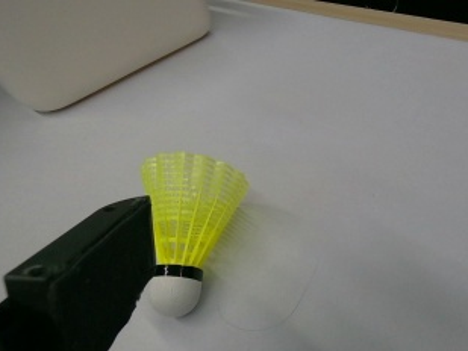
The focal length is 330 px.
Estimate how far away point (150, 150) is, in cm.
27.7
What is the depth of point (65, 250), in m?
0.056
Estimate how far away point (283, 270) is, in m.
0.184
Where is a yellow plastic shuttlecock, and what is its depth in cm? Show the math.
Location: (196, 186)
Opposite edges: (193, 154), (200, 293)
Apparent span = √((200 − 193)² + (293 − 154)²) = 139 px
Actual span ≈ 7.4 cm
Depth = focal length × actual span ÷ apparent span = 330 × 7.4 ÷ 139 = 17.6 cm
